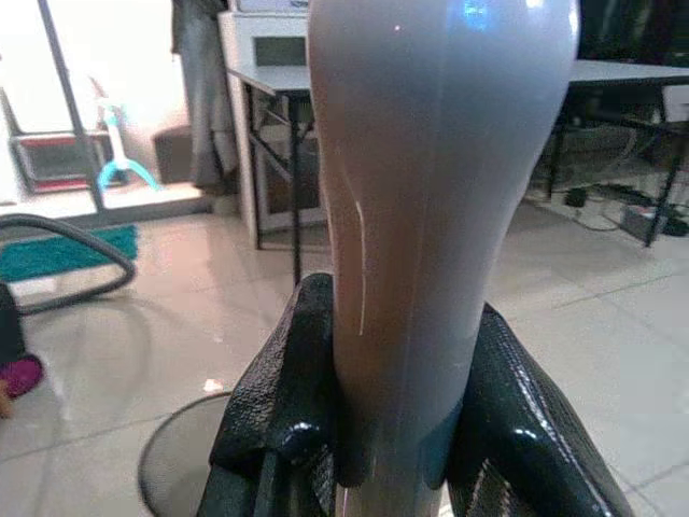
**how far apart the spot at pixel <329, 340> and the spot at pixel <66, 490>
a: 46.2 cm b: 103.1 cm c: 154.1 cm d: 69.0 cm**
b

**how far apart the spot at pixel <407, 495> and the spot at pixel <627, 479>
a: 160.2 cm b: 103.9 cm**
b

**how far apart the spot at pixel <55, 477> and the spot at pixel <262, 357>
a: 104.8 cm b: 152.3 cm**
a

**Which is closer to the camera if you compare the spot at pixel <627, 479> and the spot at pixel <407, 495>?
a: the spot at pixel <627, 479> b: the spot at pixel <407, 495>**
b

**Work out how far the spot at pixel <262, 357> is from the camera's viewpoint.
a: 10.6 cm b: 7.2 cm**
b

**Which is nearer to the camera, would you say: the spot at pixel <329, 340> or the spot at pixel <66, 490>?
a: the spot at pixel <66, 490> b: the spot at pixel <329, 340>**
b

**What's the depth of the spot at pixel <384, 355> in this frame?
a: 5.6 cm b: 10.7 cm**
a

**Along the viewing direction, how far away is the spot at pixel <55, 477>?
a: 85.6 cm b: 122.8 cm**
a

